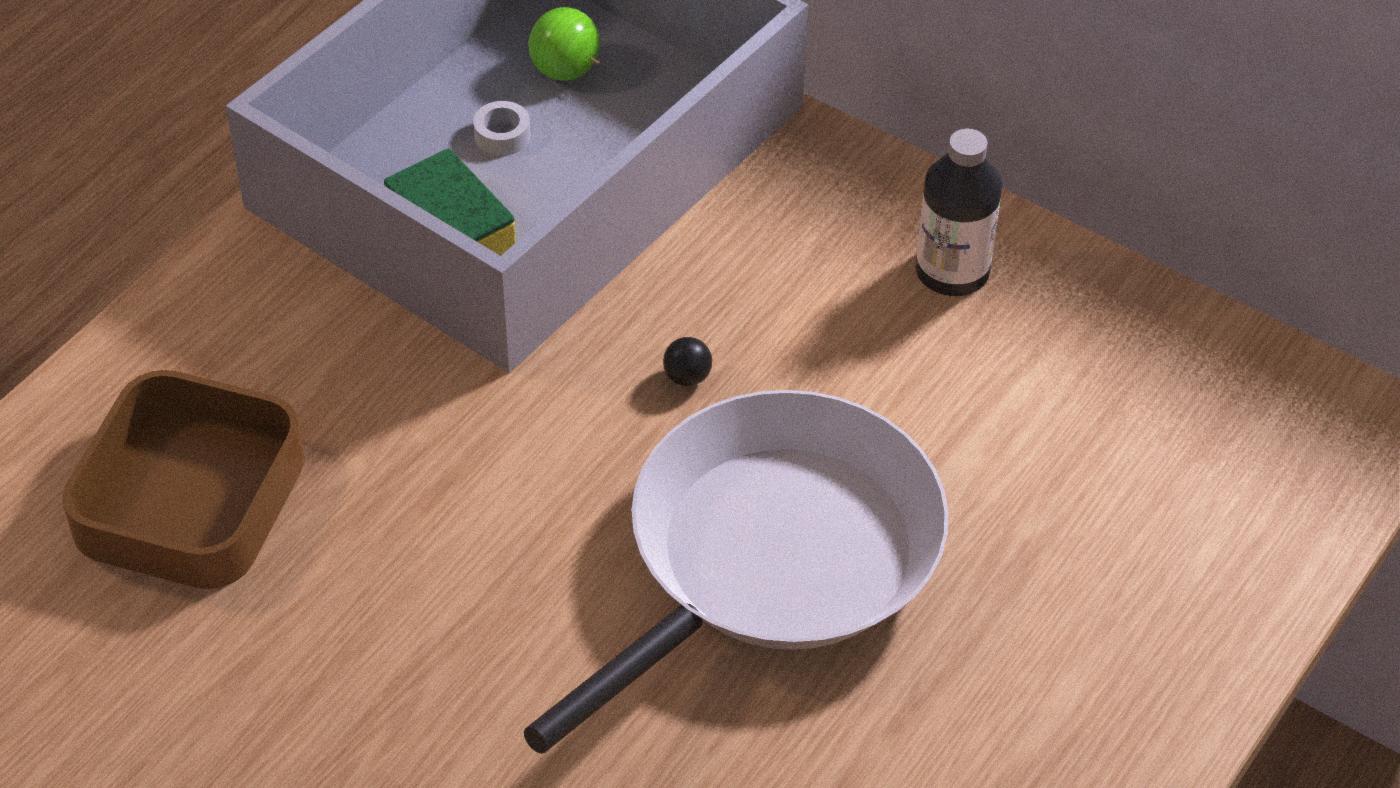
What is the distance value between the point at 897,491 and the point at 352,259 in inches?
19.71

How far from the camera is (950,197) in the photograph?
6.885 ft

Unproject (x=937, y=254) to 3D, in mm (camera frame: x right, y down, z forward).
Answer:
(196, -115, 2148)

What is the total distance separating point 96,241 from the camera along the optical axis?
132.33 inches

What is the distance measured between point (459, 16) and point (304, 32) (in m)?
1.34

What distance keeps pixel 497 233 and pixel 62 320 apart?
126.8 centimetres

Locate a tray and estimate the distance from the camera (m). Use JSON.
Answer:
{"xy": [184, 479], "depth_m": 2.041}

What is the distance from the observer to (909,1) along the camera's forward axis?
101.17 inches

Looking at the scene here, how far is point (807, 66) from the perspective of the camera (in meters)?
2.72

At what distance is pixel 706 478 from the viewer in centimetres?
204.6

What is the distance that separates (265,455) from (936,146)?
91.1 cm

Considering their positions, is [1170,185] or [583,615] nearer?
[583,615]

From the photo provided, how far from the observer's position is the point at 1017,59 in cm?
253.3

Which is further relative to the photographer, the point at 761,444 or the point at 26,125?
the point at 26,125

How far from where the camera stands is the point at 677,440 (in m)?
2.03

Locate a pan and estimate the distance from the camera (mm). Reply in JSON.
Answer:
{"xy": [773, 532], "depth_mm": 2012}

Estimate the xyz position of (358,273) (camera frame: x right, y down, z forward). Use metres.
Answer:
(-0.285, -0.101, 2.177)

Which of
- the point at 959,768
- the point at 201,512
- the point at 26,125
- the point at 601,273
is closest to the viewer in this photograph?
the point at 959,768

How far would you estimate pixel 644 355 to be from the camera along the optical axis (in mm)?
2133
